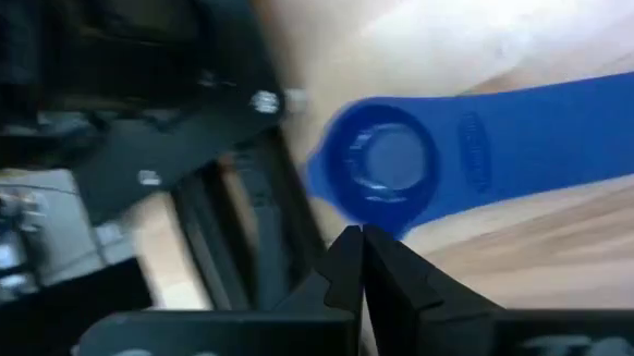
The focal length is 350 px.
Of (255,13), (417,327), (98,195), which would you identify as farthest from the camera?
(98,195)

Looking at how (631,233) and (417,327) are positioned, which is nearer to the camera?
(417,327)

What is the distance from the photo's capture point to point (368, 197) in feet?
0.51

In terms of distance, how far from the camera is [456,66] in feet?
0.45

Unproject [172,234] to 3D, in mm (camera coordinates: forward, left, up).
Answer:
(232, 94, -37)

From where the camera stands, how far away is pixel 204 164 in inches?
7.84

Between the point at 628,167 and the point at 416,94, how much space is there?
7.7cm

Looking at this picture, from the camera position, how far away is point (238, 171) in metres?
0.19

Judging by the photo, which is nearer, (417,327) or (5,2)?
(417,327)

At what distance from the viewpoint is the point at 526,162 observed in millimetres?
120

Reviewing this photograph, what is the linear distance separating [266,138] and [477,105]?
10.3 centimetres

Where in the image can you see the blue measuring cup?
[380, 167]

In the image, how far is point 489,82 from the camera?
0.13 m

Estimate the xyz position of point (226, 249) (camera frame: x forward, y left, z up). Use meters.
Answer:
(0.201, 0.051, -0.041)

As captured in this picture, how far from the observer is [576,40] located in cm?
11.6

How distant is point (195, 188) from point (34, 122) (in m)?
0.10

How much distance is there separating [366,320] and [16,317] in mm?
437

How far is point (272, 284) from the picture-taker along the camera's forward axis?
189mm
